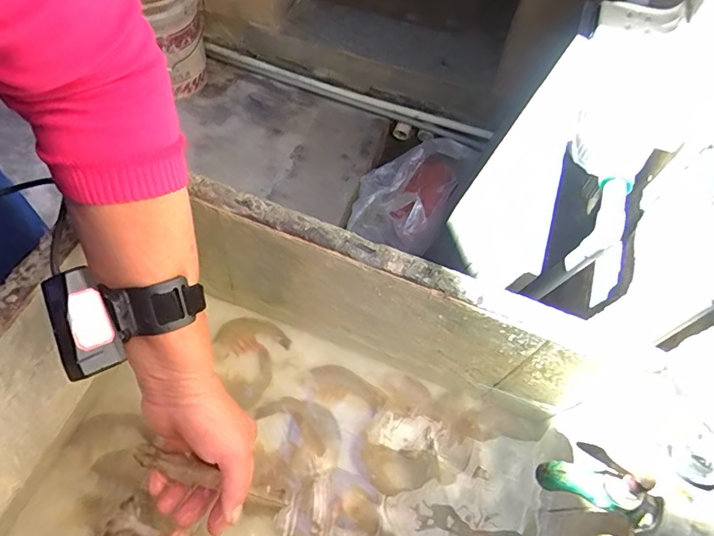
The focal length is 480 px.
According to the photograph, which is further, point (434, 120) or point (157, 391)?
point (434, 120)

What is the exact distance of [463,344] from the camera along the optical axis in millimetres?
449

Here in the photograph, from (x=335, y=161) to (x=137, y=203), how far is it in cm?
121.2

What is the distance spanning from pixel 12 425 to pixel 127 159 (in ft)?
0.81

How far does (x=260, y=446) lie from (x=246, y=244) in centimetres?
20.2

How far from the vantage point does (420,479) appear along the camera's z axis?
472 mm

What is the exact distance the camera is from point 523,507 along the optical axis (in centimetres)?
46.0

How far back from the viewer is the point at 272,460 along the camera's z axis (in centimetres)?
47.5

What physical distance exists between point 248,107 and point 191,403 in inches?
53.80

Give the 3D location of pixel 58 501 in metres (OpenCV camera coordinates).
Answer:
(-0.274, 0.214, 0.444)

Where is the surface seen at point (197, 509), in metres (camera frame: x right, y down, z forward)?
(-0.138, 0.209, 0.419)

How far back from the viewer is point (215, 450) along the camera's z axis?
1.208ft

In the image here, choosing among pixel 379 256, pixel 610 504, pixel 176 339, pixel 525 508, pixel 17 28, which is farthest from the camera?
pixel 525 508

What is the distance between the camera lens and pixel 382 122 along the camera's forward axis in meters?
1.57

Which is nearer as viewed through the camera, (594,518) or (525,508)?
(594,518)

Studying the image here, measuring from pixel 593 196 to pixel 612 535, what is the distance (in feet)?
1.81

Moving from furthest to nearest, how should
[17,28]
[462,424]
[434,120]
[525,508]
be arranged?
1. [434,120]
2. [462,424]
3. [525,508]
4. [17,28]

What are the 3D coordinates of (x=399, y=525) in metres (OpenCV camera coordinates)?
(0.040, 0.243, 0.458)

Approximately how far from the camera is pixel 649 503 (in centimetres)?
28.7

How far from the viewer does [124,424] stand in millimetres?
483

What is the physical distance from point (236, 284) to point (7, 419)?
0.23 m

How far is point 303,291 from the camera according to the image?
0.48m

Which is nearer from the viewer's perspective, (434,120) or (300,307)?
(300,307)
